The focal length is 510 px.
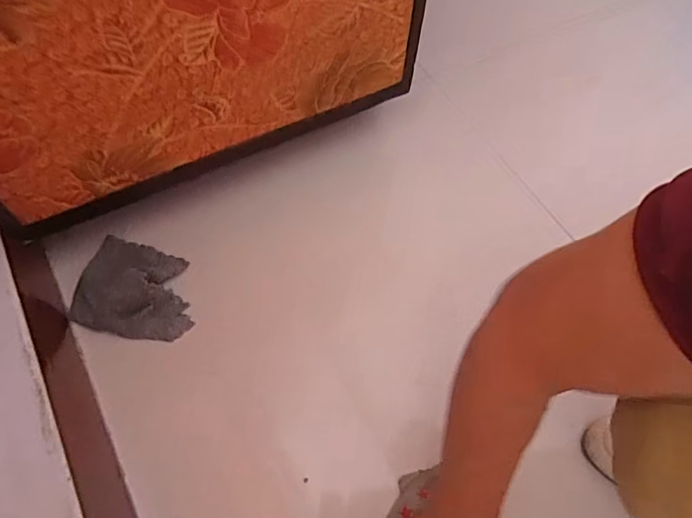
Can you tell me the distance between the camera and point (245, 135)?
62.7 cm

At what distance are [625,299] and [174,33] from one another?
43.8 cm

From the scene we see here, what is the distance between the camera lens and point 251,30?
0.509m

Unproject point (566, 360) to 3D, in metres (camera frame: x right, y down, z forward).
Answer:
(0.124, 0.057, 0.285)

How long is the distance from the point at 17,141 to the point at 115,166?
0.100m

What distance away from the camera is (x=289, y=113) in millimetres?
631

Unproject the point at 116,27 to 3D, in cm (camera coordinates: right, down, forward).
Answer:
(-20.0, -20.2, 44.3)

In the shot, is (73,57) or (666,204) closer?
(666,204)

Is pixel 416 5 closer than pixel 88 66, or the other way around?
pixel 88 66

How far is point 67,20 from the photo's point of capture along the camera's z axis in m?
0.419

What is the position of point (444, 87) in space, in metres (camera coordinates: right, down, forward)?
(0.170, -0.298, 0.880)

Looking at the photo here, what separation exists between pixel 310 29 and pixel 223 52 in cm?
10.3

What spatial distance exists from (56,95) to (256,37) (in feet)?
0.650

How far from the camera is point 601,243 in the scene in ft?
0.909

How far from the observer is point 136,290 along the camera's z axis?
2.028 ft

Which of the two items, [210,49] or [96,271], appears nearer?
[210,49]

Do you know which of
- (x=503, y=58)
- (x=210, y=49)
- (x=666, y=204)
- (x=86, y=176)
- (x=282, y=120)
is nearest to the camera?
(x=666, y=204)

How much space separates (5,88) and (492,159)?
2.661ft

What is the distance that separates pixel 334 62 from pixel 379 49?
0.211 ft

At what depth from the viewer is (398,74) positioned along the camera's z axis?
68.4 cm

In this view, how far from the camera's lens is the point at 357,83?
65.6cm

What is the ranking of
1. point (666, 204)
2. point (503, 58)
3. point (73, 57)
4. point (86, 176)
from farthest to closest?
point (503, 58), point (86, 176), point (73, 57), point (666, 204)

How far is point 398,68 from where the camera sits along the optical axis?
2.211 ft
